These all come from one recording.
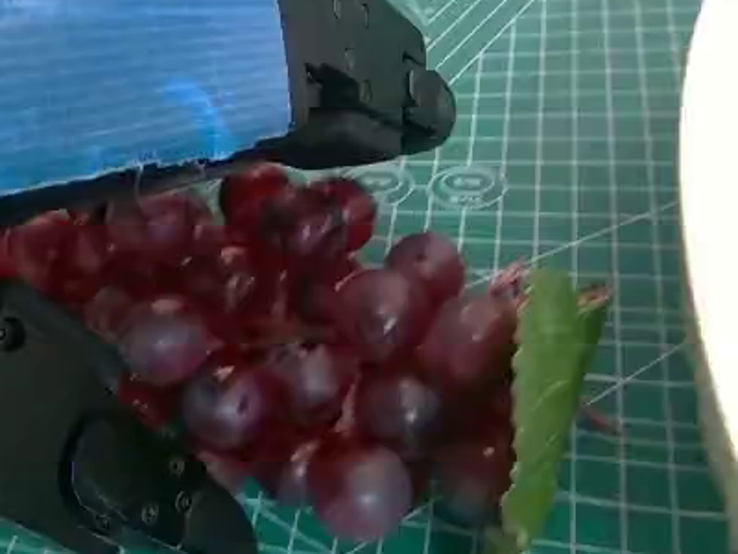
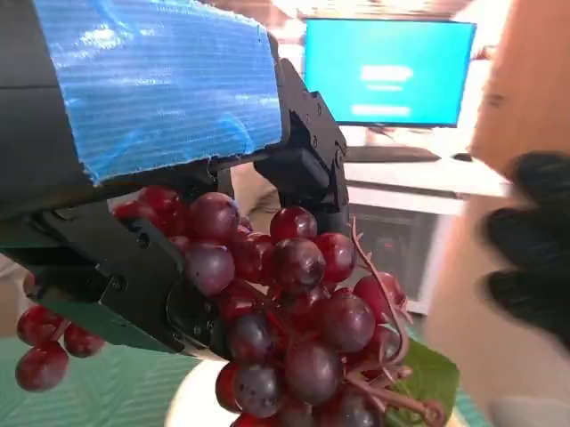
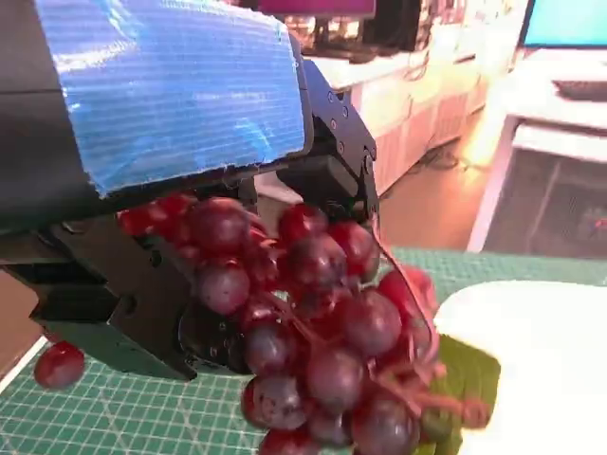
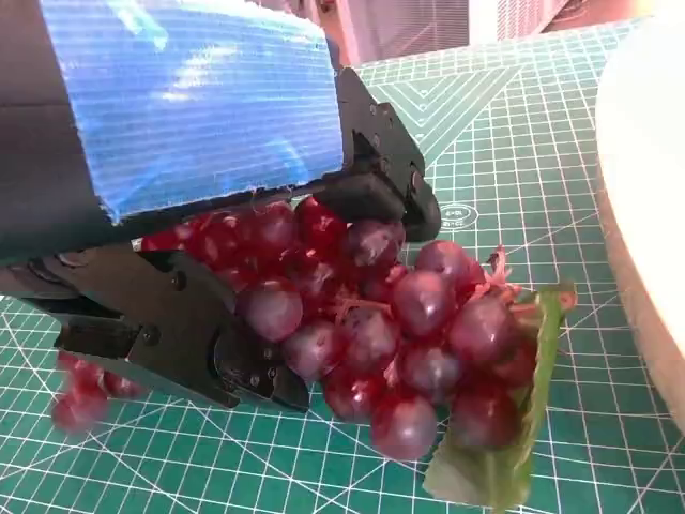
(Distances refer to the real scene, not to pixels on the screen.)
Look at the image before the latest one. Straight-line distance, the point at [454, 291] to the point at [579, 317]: 11.0 centimeters.
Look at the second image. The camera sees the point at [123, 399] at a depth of 35.1 centimeters.
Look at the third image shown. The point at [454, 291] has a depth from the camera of 36.5 centimeters.
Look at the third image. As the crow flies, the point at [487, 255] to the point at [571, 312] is 15.4 centimeters.
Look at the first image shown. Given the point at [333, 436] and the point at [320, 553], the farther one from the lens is the point at [320, 553].
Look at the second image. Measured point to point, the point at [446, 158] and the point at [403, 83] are 37.6 centimeters apart.
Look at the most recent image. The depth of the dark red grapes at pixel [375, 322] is 12.0 centimeters.
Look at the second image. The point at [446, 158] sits 147.5 centimeters from the camera.
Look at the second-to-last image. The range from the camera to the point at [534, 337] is 27.5 centimeters.
